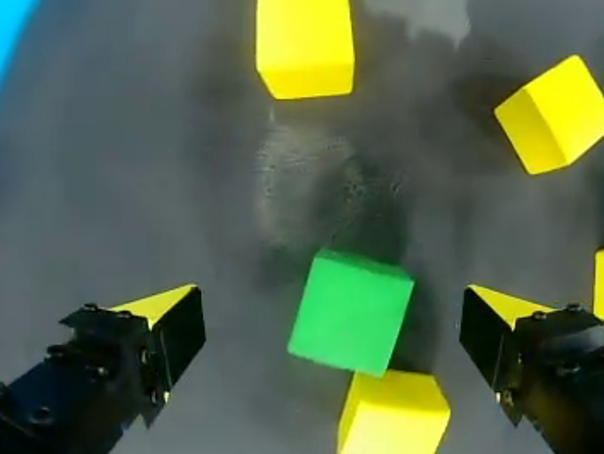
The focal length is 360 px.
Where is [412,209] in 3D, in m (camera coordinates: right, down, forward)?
(0.038, -0.006, 0.121)

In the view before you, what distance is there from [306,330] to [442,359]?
0.195ft

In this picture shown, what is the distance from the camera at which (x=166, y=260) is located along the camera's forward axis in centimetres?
13.5

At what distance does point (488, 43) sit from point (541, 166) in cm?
5.4

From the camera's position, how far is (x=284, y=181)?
0.417 ft

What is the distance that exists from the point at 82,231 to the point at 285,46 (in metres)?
0.119

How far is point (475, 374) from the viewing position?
4.69 inches

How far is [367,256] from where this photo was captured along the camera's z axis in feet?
0.406

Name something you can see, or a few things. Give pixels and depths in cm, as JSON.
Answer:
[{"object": "green cube", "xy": [354, 311], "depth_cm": 9.5}, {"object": "yellow cube", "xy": [393, 424], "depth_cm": 9.4}]

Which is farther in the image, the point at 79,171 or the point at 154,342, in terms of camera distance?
the point at 79,171

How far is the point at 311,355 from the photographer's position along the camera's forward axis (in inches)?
3.82

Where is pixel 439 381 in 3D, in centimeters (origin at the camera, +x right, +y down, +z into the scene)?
(4.9, 6.1, 12.1)

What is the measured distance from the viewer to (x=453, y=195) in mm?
118

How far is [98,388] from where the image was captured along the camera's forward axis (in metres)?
0.059

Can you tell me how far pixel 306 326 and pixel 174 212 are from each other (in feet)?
0.229

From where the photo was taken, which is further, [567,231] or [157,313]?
[567,231]

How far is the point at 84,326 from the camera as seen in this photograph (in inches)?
2.93

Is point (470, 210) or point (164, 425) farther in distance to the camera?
point (164, 425)
